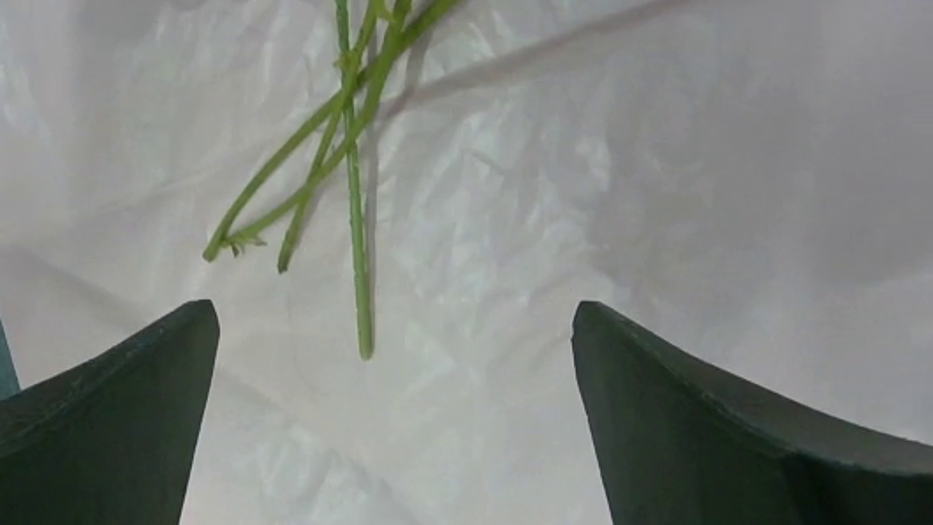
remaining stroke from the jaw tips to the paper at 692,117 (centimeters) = 10.2
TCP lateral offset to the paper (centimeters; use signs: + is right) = +10.4
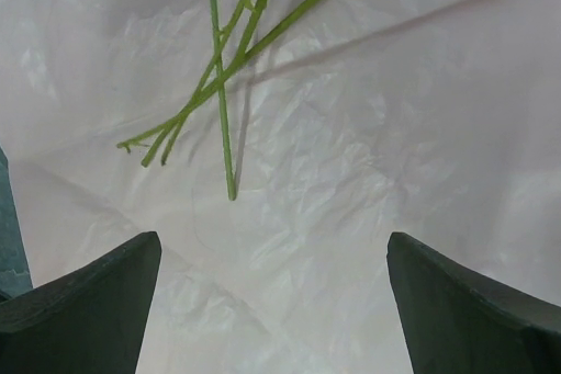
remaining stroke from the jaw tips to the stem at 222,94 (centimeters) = 18.4
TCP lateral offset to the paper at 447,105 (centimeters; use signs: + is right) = +10.5
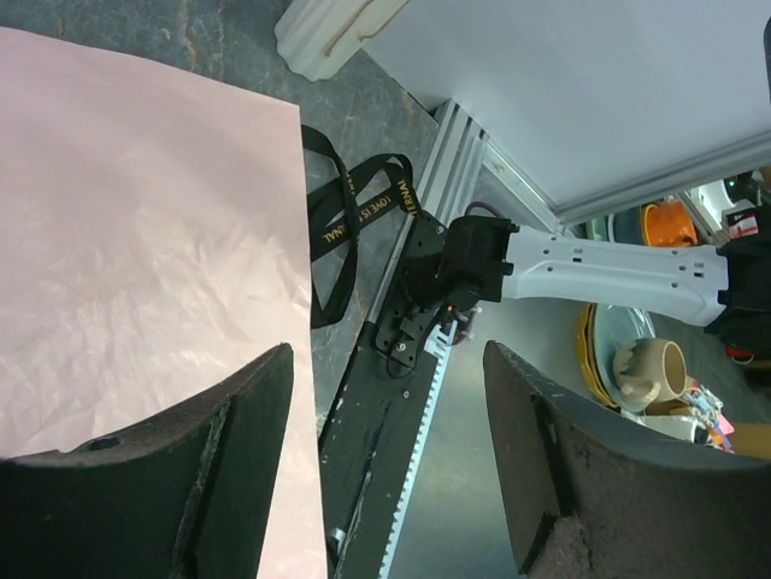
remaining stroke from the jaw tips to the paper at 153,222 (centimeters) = 21.9
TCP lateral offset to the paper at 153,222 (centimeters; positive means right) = -20.1
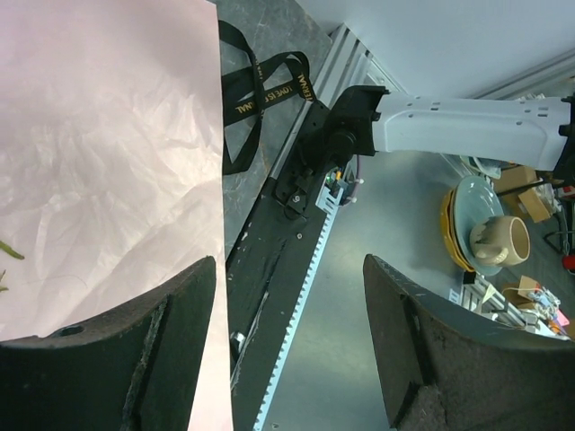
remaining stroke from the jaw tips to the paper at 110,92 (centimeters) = 26.8
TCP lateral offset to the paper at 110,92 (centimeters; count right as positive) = -19.7
